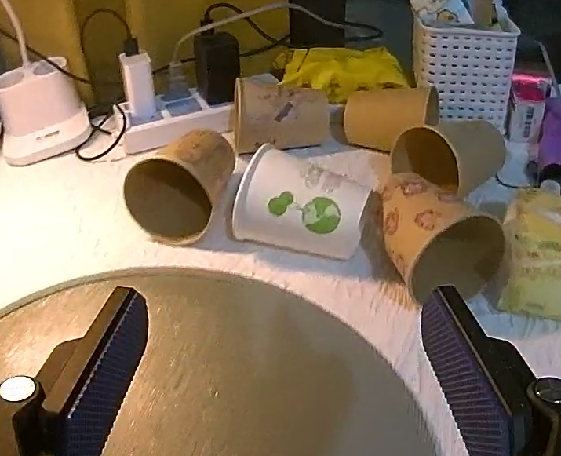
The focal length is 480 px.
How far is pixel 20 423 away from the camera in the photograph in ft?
0.23

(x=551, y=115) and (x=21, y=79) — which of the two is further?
(x=21, y=79)

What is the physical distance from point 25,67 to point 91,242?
0.24m

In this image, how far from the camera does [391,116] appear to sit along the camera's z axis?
16.08 inches

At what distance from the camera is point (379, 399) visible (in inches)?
9.86

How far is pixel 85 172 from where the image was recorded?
0.44m

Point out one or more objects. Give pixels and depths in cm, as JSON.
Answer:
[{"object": "round mat", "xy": [229, 435], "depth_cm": 23.7}]

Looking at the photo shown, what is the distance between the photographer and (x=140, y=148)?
457 millimetres

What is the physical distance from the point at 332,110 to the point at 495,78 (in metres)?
0.17

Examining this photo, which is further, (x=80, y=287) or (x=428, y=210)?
(x=80, y=287)

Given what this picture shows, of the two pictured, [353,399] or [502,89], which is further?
[502,89]

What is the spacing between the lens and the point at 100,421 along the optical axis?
3.35 inches

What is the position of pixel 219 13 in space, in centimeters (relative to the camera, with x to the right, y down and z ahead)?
(-6.3, -21.6, 45.4)

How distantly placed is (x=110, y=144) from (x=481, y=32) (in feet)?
1.26

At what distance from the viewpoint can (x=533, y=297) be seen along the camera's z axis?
266 mm

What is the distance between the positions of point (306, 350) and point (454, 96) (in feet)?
0.96

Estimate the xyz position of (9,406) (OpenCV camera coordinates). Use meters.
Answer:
(-0.046, 0.032, 0.070)

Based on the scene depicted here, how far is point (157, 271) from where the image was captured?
333 millimetres
